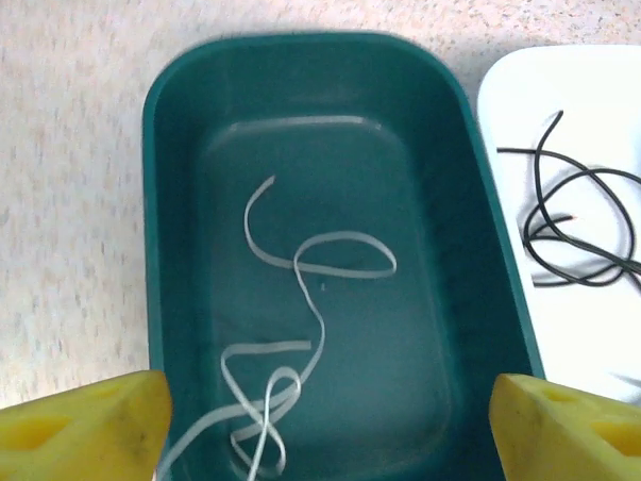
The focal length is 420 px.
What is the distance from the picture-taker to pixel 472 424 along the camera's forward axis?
0.218 m

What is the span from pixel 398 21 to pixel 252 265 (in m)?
0.215

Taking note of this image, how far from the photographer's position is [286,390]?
0.223 metres

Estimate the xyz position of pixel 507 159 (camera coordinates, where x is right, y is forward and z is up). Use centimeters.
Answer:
(12.9, 28.3, 5.6)

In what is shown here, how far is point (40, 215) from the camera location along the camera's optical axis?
0.236 m

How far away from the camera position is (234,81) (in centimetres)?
22.8

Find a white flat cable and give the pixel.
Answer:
(346, 272)

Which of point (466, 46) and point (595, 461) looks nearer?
point (595, 461)

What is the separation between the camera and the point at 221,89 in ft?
0.753

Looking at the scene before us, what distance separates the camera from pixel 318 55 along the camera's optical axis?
226mm

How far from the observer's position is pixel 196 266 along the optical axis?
0.229 metres

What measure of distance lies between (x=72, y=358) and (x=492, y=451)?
219 millimetres

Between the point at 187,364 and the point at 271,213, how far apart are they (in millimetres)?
99

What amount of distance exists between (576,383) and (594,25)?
11.27 inches

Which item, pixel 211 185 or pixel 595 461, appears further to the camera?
pixel 211 185

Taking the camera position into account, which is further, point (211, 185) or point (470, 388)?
point (211, 185)

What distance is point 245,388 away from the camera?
0.220m

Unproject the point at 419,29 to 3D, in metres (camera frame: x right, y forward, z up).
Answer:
(0.075, 0.310, 0.159)
